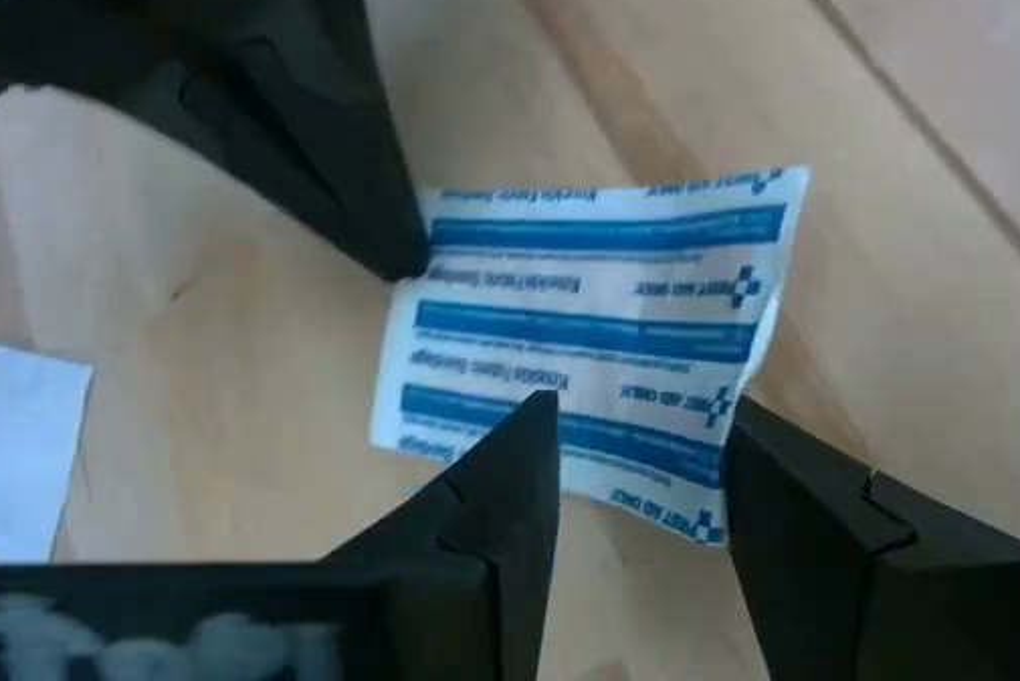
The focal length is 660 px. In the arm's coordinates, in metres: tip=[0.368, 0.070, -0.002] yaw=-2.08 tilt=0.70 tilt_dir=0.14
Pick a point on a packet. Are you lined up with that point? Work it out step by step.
Packet: at (588, 348)
Going straight down, the gripper lands at: (660, 427)
Error right in the image ≈ -0.014 m
Error up in the image ≈ 0.014 m
Image right, in the arm's axes = (cos(yaw), sin(yaw)) = (cos(-2.08), sin(-2.08)) = (-0.487, -0.873)
Image up, in the arm's axes = (-sin(yaw), cos(yaw)) = (0.873, -0.487)
Move = error right × image right + error up × image up = -0.014 × (-0.487, -0.873) + 0.014 × (0.873, -0.487) = (0.019, 0.005) m
Target = tip + move = (0.368, 0.070) + (0.019, 0.005) = (0.387, 0.075) m
Length of the move = √(0.019² + 0.005²) = 0.01965 m
Lined up (within 0.02 m)? 0.01965 < 0.02, so yes
